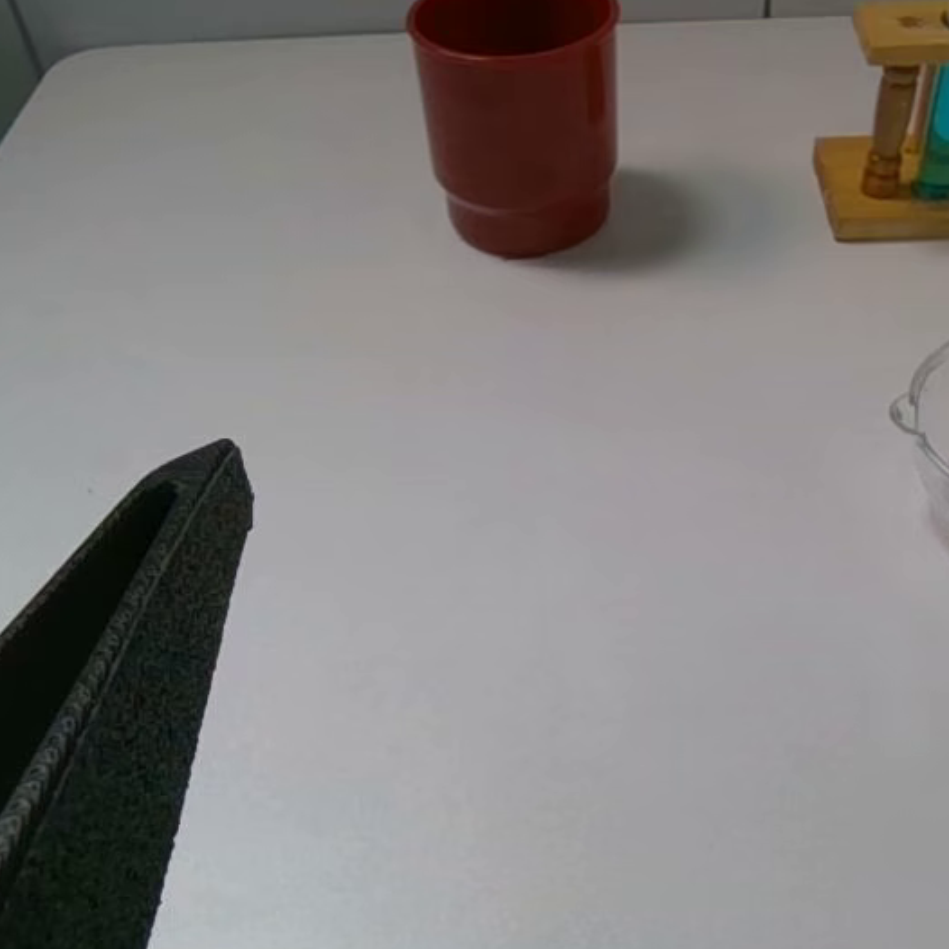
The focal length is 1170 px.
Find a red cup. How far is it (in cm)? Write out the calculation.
Location: (529, 172)
Edges: (424, 113), (614, 113)
Apparent span = 614 − 424 = 190 px
Real span ≈ 7.3 cm
Distance = focal length × real span / apparent span = 1170 × 7.3 / 190 = 45.0 cm
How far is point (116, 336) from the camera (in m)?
0.456
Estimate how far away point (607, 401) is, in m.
0.422
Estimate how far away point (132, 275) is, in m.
0.482
